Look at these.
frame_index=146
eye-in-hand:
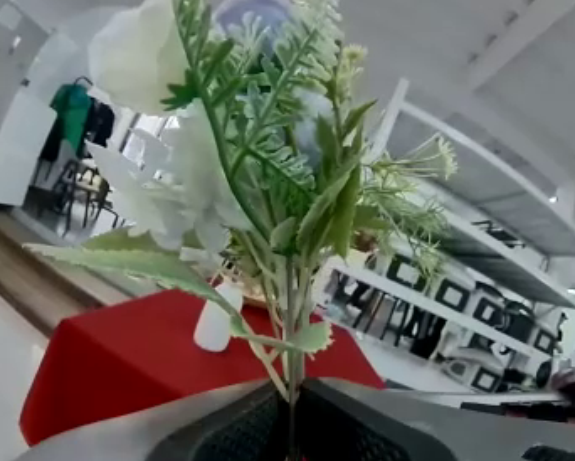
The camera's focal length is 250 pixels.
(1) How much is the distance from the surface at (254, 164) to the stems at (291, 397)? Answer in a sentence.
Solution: The stems at (291, 397) lie at a distance from the surface at (254, 164) of about 3.9 in.
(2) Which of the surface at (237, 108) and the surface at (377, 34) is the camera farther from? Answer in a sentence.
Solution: From the camera's viewpoint, the farther of the surface at (237, 108) and the surface at (377, 34) is the surface at (377, 34).
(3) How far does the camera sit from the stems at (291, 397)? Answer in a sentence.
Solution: The picture puts the stems at (291, 397) at a depth of 3.6 in.
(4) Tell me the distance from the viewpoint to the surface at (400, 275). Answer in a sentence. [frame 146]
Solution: The range from the camera to the surface at (400, 275) is 49.1 in.
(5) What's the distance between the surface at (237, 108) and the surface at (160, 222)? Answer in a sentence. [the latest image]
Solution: The Euclidean distance from the surface at (237, 108) to the surface at (160, 222) measures 2.3 in.
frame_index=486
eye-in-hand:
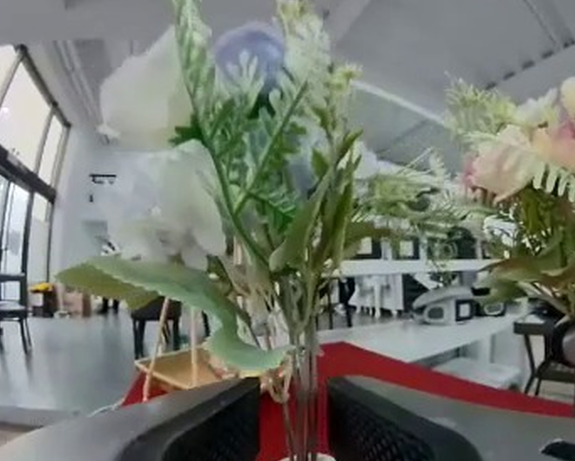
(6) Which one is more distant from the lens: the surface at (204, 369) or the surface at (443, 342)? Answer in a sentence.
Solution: Between the surface at (204, 369) and the surface at (443, 342), the object deeper in the scene is the surface at (443, 342).
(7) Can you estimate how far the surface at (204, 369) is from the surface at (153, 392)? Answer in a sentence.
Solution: In the real scene, the surface at (153, 392) and the surface at (204, 369) are separated by 4.8 in, point to point.
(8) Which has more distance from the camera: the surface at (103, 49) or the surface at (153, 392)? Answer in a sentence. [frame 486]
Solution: As for the surface at (153, 392) and the surface at (103, 49), the farther away is the surface at (103, 49).
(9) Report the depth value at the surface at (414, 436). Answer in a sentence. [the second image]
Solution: Seen from the camera, the surface at (414, 436) lies at a depth of 2.2 in.
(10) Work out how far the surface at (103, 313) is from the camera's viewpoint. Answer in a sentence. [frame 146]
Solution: In camera coordinates, the surface at (103, 313) has a depth of 13.5 in.
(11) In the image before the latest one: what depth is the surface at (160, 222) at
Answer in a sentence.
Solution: The estimated depth of the surface at (160, 222) from the camera is 4.1 in.
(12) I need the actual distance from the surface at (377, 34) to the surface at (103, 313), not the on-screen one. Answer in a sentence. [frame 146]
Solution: As the crow flies, the surface at (377, 34) to the surface at (103, 313) is 94.1 in.
